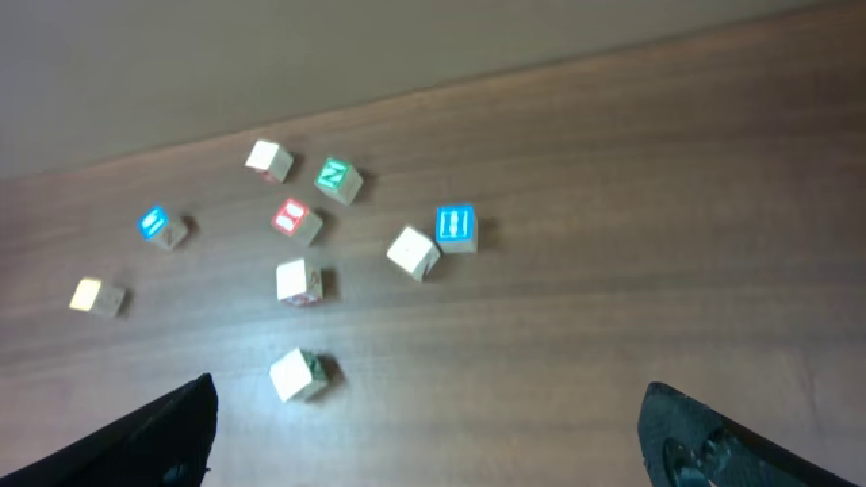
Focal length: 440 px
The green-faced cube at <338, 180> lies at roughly 16.4 inches from the camera.
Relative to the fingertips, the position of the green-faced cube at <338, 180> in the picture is higher.
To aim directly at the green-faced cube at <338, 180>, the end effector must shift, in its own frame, down.
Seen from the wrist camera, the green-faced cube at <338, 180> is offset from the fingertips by 3.4 inches left.
